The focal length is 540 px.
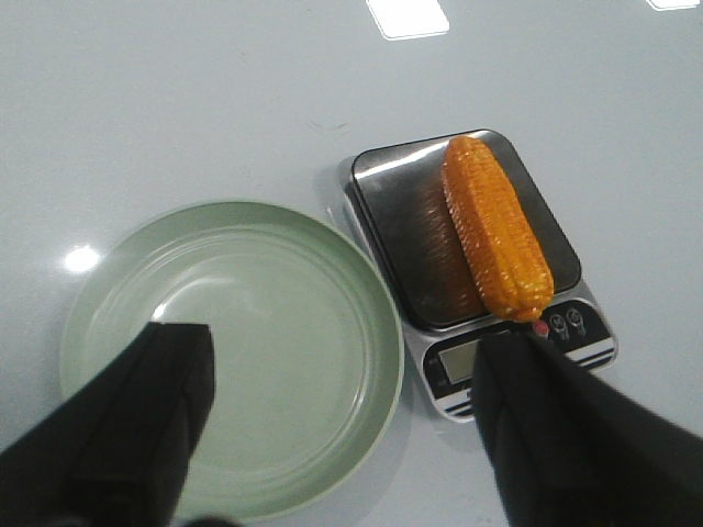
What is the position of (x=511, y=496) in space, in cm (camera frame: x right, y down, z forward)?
(2.6, 4.2, 8.8)

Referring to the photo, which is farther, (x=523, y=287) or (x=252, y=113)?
(x=252, y=113)

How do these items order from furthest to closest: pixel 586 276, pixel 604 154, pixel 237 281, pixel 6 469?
pixel 604 154 > pixel 586 276 > pixel 237 281 > pixel 6 469

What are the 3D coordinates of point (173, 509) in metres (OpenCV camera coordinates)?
(-0.029, 0.044, 0.088)

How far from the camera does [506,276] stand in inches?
12.74

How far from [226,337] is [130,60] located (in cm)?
25.1

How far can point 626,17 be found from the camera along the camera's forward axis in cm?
60.2

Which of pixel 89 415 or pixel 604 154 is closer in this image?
pixel 89 415

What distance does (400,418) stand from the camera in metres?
0.343

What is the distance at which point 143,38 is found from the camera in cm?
45.3

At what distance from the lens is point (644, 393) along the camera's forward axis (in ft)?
1.267

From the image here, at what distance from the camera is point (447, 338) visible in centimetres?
35.0

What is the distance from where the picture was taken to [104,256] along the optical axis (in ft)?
1.069

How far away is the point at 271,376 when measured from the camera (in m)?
0.332

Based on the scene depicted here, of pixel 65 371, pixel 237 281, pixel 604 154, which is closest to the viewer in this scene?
pixel 65 371

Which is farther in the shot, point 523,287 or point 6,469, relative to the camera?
point 523,287

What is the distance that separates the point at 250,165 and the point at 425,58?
0.208 metres

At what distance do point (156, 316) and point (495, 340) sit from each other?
27.5 cm

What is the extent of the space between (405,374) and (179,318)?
150 mm

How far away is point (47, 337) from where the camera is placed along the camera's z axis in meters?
0.326

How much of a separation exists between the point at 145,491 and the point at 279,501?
0.240 metres

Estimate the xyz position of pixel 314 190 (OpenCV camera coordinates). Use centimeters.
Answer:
(-2.9, -3.7, 41.2)

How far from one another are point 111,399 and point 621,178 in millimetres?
492
